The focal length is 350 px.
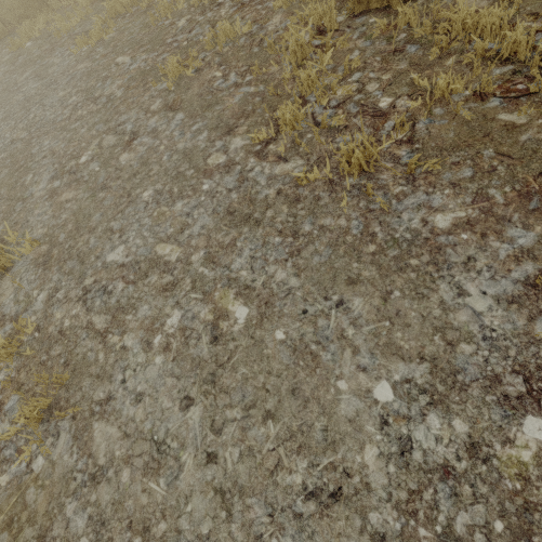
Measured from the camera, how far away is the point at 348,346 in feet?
4.81

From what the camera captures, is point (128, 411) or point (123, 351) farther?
point (123, 351)

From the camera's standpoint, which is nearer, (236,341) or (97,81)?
(236,341)

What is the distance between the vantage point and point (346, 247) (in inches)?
66.5

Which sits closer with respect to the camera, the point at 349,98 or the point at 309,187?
the point at 309,187

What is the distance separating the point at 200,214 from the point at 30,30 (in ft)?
21.0

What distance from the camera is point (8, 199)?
3.18 metres

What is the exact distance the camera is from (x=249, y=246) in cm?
191

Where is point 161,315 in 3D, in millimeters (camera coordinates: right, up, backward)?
(-589, -233, -1901)

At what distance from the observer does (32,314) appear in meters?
2.28

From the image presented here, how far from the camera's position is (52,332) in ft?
7.02

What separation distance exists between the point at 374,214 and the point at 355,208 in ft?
0.36

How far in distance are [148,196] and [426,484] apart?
7.36ft

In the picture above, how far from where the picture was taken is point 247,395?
153cm

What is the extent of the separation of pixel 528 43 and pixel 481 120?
0.64 metres

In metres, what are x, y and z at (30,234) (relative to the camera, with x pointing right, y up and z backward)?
(-1.90, 0.30, -2.75)

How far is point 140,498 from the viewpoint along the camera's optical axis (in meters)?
1.49

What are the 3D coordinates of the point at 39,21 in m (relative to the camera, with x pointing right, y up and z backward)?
(-4.04, 4.37, -5.81)

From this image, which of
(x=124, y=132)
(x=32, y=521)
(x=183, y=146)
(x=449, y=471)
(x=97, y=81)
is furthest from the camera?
(x=97, y=81)

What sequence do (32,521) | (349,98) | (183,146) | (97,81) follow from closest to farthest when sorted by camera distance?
(32,521)
(349,98)
(183,146)
(97,81)

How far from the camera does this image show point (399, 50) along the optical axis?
7.35 ft

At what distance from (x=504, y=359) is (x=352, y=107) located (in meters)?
1.66

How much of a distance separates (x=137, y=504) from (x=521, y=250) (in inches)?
73.8
